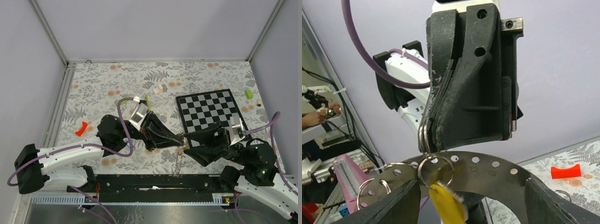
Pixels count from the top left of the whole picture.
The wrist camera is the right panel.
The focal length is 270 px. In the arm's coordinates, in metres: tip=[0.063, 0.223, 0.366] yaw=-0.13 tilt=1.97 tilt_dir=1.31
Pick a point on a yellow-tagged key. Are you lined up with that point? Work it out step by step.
Yellow-tagged key: pixel (452, 219)
Where the gripper would land if lowered straight down: (471, 184)
Error right in the picture ≈ -0.015 m
Error up in the picture ≈ -0.012 m
Picture right, in the arm's axes = (cos(yaw), sin(yaw)) = (cos(-0.13), sin(-0.13)) = (0.992, -0.130)
Picture up, in the arm's axes = (-sin(yaw), cos(yaw)) = (0.130, 0.992)
Move = error right * picture right + error up * picture up = -0.015 * (0.992, -0.130) + (-0.012) * (0.130, 0.992) = (-0.016, -0.010) m
New position = tip + move = (0.063, 0.223) + (-0.016, -0.010) = (0.047, 0.213) m
Length of the move = sqrt((-0.016)^2 + (-0.010)^2) = 0.019 m
Lined up (within 0.02 m)? 0.019 < 0.02, so yes
